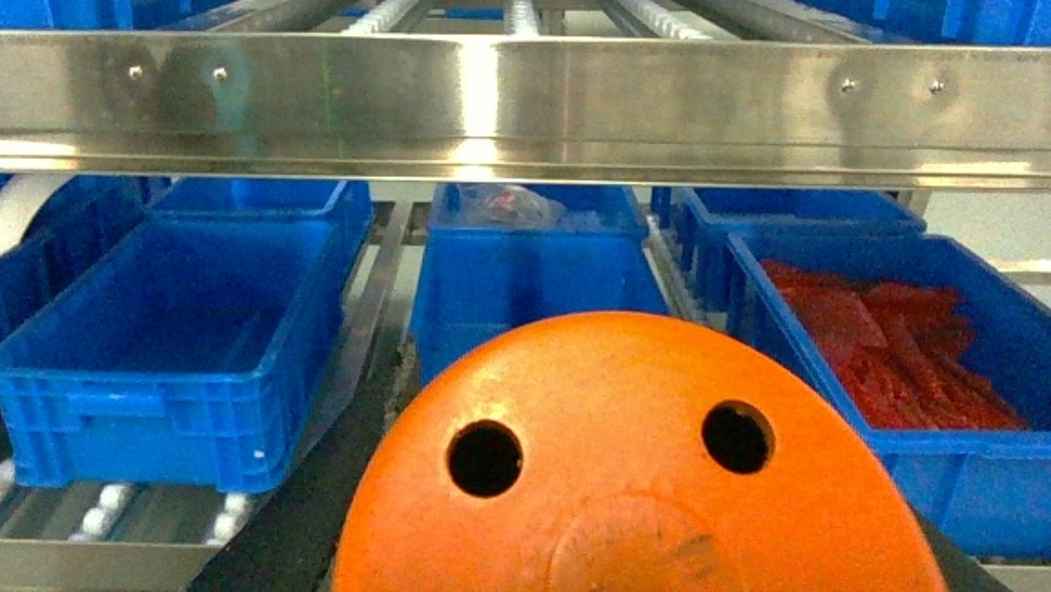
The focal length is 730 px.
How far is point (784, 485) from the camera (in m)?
0.071
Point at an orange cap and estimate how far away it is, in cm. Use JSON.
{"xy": [632, 498], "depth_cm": 7.0}
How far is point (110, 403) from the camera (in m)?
0.781
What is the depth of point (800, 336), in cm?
88.3
